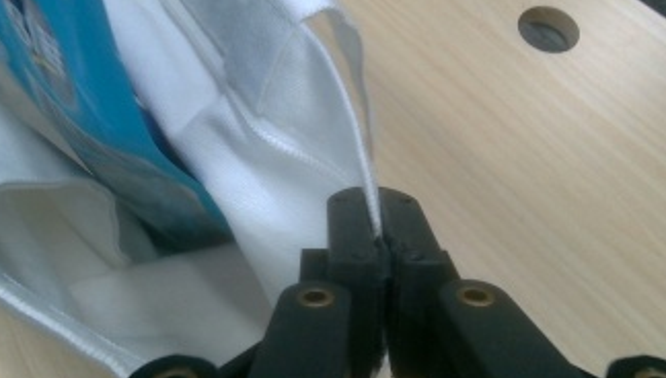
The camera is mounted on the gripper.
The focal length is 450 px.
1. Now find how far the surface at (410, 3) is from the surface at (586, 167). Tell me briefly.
approx 18.9 centimetres
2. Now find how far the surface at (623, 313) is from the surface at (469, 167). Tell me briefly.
approx 13.4 centimetres
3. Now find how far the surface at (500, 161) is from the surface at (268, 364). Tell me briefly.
approx 29.7 centimetres
